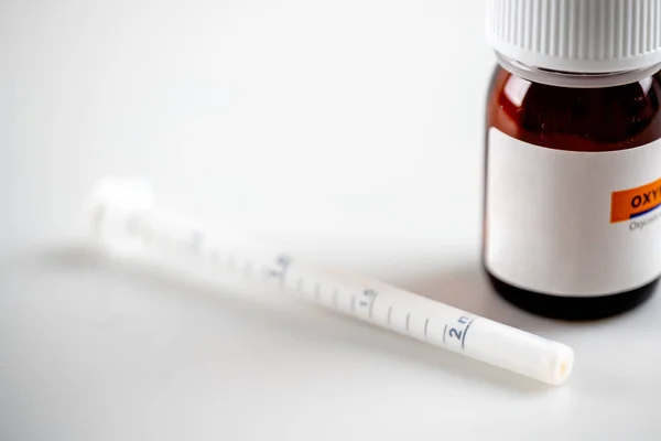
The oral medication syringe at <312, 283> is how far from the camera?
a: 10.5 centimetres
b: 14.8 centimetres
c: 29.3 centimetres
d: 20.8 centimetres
c

